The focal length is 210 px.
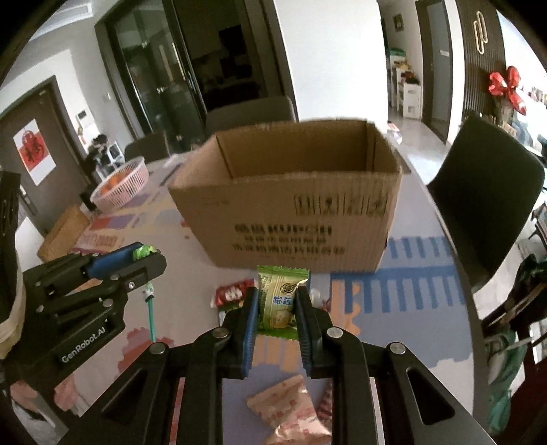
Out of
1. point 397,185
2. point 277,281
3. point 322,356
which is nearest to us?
point 322,356

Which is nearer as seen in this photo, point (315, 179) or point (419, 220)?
point (315, 179)

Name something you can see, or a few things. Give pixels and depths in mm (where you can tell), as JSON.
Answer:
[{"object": "wicker mat", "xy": [63, 233]}, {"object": "green snack packet", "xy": [278, 298], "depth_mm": 113}, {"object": "pink packet", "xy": [291, 411], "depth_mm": 138}, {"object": "red packet", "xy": [231, 293], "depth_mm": 253}]

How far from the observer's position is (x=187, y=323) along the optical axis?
253mm

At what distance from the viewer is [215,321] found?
25.0cm

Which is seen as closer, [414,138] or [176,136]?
[176,136]

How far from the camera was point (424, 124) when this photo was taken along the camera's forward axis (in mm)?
2309

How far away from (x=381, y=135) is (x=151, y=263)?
9.97 inches

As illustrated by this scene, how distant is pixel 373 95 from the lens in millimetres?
987

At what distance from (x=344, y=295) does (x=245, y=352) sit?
20.0cm

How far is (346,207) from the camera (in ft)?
0.573

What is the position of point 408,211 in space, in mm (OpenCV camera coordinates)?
(225, -42, 309)

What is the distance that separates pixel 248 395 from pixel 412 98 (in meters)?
3.702

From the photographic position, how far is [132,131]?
148.0cm

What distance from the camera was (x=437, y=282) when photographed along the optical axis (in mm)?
216

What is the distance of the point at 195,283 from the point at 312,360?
0.270 metres

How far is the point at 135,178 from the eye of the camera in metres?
0.561

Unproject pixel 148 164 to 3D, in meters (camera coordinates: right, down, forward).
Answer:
(-0.571, -0.319, 0.777)
